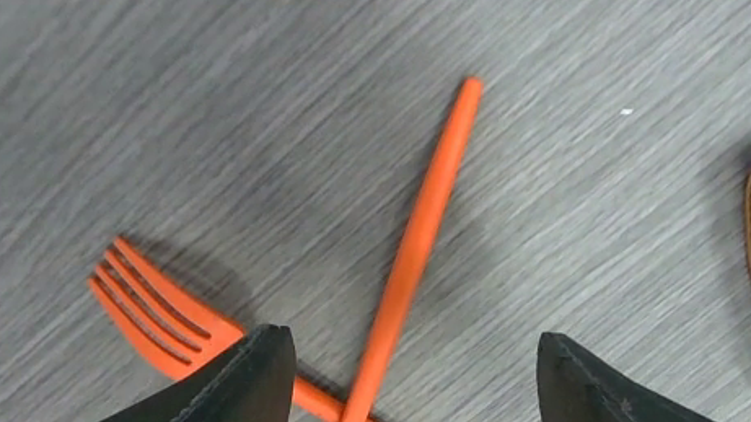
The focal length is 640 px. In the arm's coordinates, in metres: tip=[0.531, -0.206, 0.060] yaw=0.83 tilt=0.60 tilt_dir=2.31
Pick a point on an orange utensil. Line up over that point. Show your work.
Orange utensil: at (176, 333)
Going straight down, the gripper lands at: (406, 288)
Gap right in the image: about -0.063 m
Gap up in the image: about -0.010 m
Image right, in the arm's axes = (cos(yaw), sin(yaw)) = (cos(0.83), sin(0.83)) = (0.675, 0.738)
Image up, in the arm's axes = (-sin(yaw), cos(yaw)) = (-0.738, 0.675)
Move = gap right * image right + gap up * image up = -0.063 * (0.675, 0.738) + (-0.010) * (-0.738, 0.675) = (-0.035, -0.053) m
New position = tip + move = (0.531, -0.206) + (-0.035, -0.053) = (0.496, -0.259) m
Distance to move = sqrt((-0.035)^2 + (-0.053)^2) = 0.064 m
Lined up before moving (within 0.02 m)? 0.064 >= 0.02, so no
